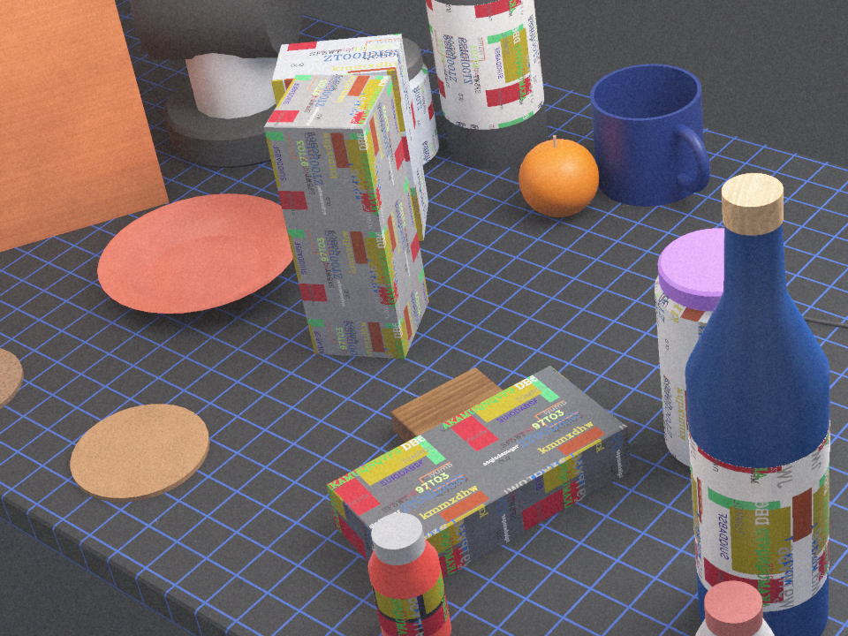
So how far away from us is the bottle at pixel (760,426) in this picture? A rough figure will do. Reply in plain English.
That's 89 centimeters.
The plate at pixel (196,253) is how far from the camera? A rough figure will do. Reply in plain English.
141 centimeters, roughly.
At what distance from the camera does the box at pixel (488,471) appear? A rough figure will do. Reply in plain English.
That's 109 centimeters.
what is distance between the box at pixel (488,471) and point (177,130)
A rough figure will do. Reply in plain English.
My estimate is 56 centimeters.
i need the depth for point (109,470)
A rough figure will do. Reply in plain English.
Estimated at 120 centimeters.
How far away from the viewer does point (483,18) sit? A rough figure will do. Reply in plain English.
Approximately 137 centimeters.
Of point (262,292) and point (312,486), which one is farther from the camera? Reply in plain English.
Point (262,292) is further.
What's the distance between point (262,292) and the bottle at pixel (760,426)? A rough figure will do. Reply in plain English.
It comes to 56 centimeters.
